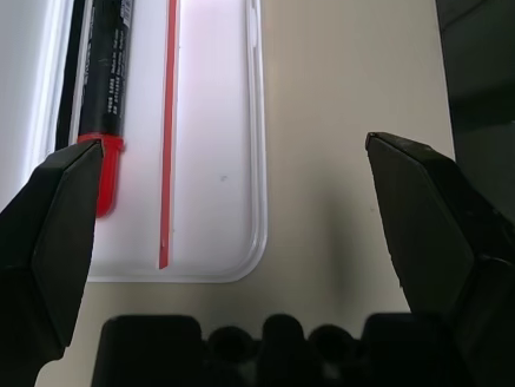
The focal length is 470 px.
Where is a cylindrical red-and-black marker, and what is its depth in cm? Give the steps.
Location: (101, 115)
Edges: (83, 84), (125, 86)
Span in the image = sqrt((125 - 83)^2 + (86 - 84)^2) = 42 px
Real span ≈ 1.8 cm
Depth = focal length * real span / span in the image = 470 * 1.8 / 42 = 20.1 cm
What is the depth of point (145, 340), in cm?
6.3
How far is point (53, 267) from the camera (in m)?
0.088
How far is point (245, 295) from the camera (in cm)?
16.9
